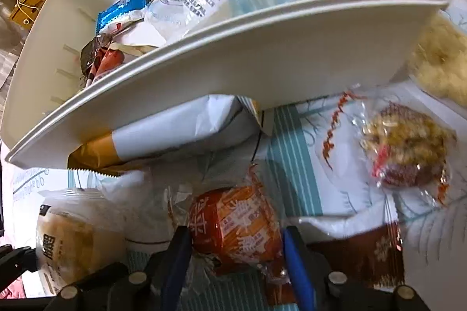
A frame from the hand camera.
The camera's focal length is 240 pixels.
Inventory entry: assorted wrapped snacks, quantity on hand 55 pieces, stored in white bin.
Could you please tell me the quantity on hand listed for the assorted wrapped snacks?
The quantity on hand is 55 pieces.

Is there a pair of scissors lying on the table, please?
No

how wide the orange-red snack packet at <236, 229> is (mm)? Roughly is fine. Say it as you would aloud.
Forty-two millimetres.

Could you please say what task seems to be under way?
Picking up wrapped snacks

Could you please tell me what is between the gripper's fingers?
An orange-red wrapped packet

